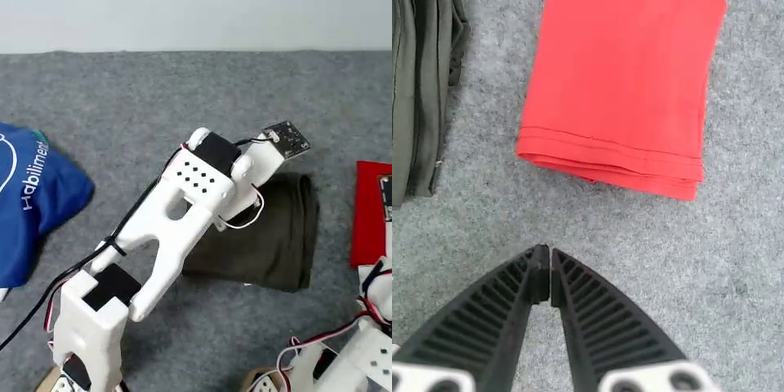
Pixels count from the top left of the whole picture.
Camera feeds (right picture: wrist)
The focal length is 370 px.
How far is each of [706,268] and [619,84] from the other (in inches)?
6.82

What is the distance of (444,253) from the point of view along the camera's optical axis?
24.7cm

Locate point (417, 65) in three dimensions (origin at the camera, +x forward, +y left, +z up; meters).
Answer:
(0.228, 0.107, 0.082)

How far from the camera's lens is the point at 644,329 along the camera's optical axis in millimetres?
92

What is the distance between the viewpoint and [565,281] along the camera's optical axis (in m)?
0.114

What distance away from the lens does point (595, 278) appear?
113mm

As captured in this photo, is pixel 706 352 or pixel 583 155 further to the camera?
pixel 706 352

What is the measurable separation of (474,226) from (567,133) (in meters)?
0.092

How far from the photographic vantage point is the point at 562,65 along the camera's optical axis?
25.2 centimetres

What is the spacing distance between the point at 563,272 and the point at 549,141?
136mm

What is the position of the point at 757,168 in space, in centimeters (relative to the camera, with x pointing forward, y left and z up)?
(34.5, -15.5, 2.6)

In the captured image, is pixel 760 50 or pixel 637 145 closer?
pixel 637 145

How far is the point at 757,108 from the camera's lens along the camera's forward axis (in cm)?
34.6

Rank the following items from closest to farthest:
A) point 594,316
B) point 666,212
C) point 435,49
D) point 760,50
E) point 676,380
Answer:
point 676,380 → point 594,316 → point 435,49 → point 666,212 → point 760,50

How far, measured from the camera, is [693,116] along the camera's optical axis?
0.293m

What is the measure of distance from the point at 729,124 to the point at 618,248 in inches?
6.00

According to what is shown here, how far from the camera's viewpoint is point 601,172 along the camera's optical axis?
0.861ft
